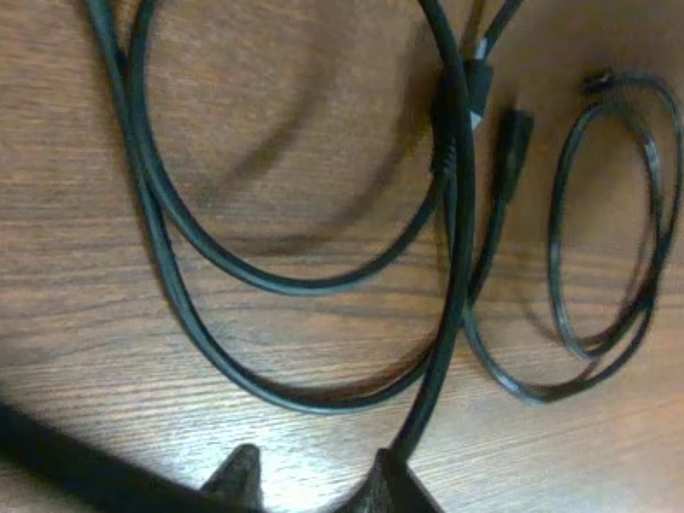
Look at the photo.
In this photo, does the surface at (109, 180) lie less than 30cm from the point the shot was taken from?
Yes
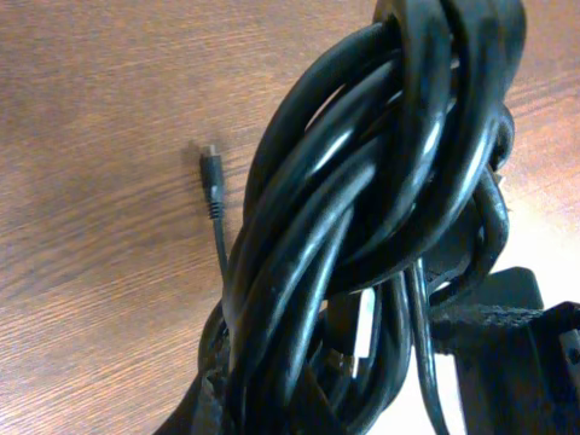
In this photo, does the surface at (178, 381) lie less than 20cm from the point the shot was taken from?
No
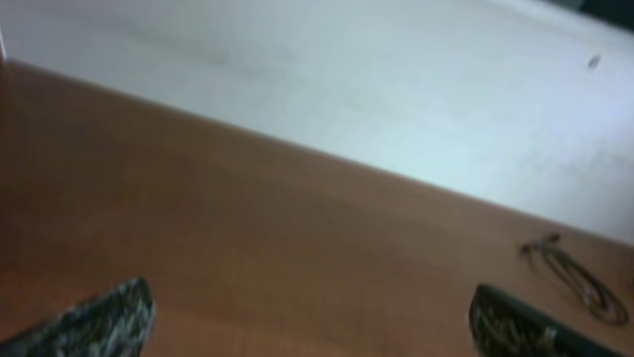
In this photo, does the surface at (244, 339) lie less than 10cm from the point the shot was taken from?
No
